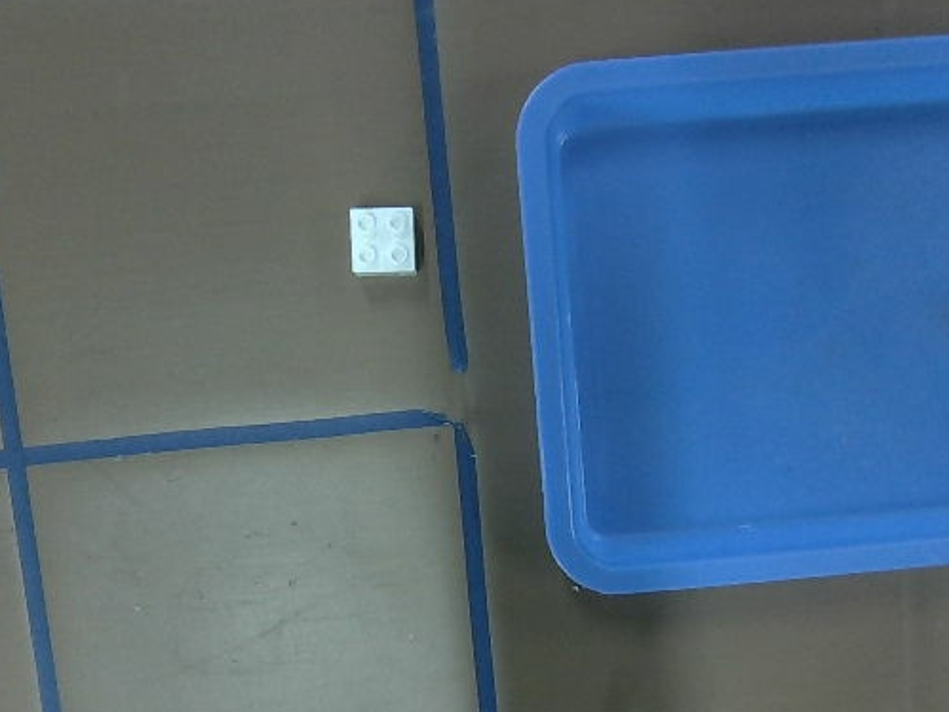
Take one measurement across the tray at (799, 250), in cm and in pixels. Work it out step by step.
Real size: about 26.3 cm
Edges: (793, 48), (833, 574)
Apparent size = sqrt((833 - 793)^2 + (574 - 48)^2) = 528 px
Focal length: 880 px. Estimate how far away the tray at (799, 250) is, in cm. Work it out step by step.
Distance = focal length * real size / apparent size = 880 * 26.3 / 528 = 43.8 cm
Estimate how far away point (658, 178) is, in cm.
46.5
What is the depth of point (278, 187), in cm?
46.2
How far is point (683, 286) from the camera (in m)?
0.47
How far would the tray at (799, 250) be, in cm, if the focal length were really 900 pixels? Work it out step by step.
Distance = focal length * real size / apparent size = 900 * 26.3 / 528 = 44.8 cm
